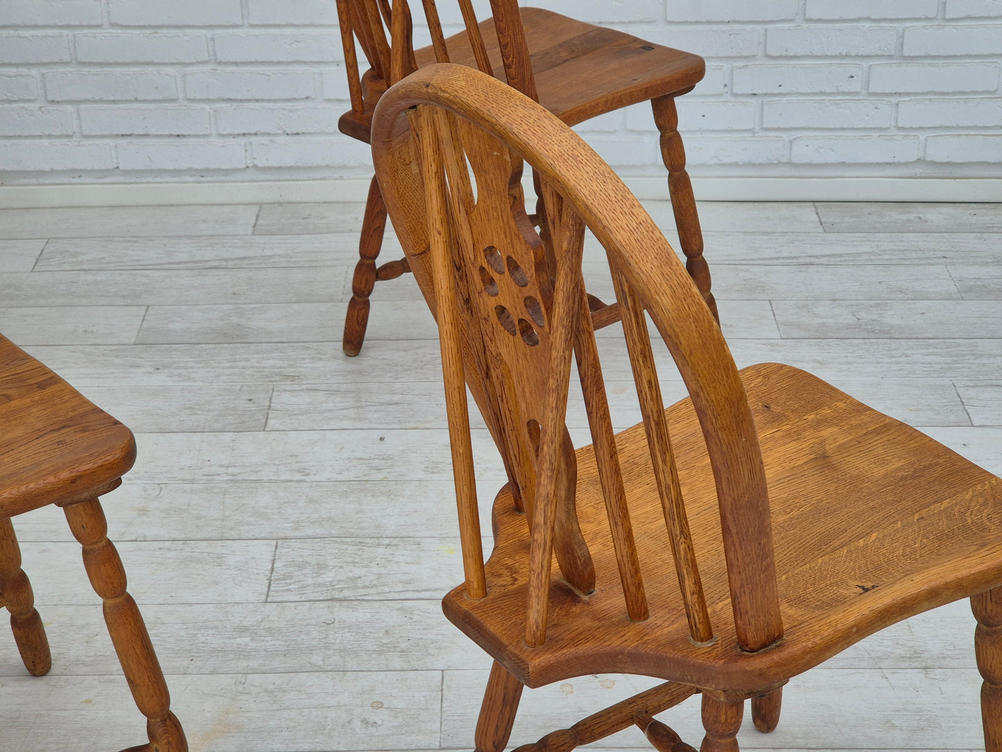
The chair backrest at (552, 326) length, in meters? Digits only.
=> 0.48
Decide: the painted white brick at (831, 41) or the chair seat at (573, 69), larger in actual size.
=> chair seat
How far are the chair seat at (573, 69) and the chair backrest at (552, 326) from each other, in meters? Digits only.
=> 0.91
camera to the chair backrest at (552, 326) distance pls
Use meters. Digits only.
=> 1.22
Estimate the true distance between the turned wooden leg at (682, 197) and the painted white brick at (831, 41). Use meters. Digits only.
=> 0.61
